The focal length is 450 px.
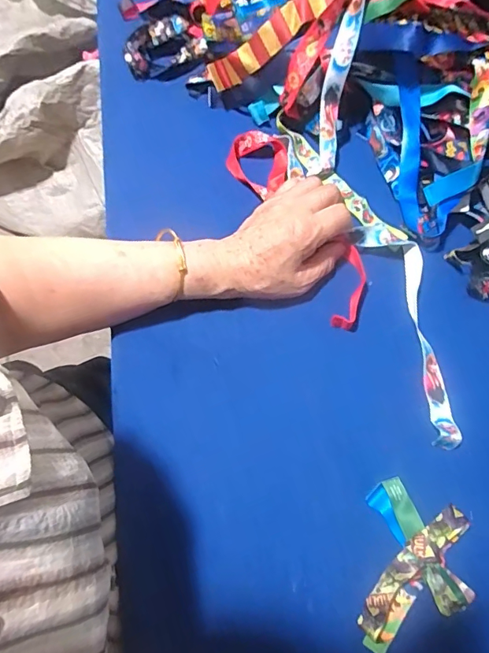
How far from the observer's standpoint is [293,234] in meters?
0.406

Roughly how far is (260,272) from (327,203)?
90 millimetres

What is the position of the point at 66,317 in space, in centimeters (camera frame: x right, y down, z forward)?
(-15.4, -0.2, 40.9)

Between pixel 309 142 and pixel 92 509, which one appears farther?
pixel 309 142

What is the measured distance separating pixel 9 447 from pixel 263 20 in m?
0.463

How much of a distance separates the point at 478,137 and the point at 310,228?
0.185 m

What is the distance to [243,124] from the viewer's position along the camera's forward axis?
540mm

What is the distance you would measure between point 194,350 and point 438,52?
0.350m

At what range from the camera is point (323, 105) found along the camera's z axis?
1.592ft

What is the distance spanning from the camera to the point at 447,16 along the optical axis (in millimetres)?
439

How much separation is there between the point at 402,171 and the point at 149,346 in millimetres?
318

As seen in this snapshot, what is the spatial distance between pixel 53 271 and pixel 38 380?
10.8 cm

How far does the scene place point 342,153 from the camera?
518 millimetres

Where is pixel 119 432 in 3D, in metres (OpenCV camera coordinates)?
(-0.118, 0.107, 0.426)

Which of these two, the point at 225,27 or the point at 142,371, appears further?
the point at 225,27

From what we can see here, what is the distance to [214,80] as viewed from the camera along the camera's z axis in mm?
536

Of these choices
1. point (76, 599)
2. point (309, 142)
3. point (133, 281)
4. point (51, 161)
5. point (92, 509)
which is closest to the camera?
point (76, 599)

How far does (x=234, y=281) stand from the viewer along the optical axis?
1.372 feet

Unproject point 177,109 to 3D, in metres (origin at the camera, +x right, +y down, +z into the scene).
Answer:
(-0.072, -0.236, 0.556)

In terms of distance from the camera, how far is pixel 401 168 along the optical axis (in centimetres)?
48.7

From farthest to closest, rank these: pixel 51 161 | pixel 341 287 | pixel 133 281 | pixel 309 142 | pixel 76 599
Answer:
pixel 51 161, pixel 309 142, pixel 341 287, pixel 133 281, pixel 76 599

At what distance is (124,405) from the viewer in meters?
0.430
